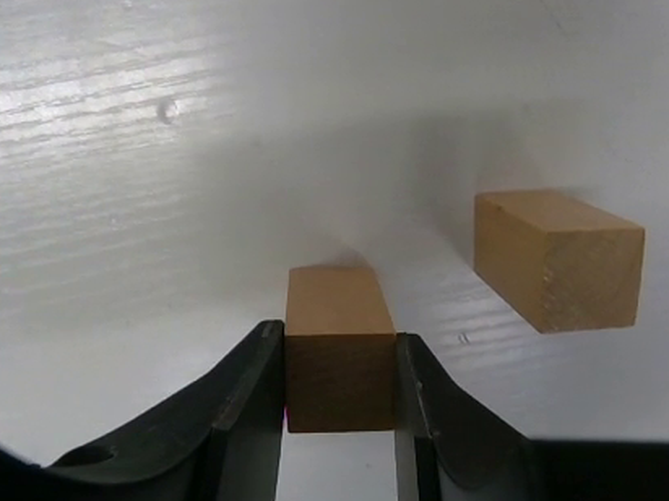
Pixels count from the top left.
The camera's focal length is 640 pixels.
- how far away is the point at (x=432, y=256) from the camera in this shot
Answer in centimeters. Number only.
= 18.9
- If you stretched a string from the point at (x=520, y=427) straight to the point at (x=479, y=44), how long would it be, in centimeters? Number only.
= 12.2
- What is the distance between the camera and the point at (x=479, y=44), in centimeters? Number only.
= 17.4
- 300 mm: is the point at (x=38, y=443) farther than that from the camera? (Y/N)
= N
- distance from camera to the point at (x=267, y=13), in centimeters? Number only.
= 16.7
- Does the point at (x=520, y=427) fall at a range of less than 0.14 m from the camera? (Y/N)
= N
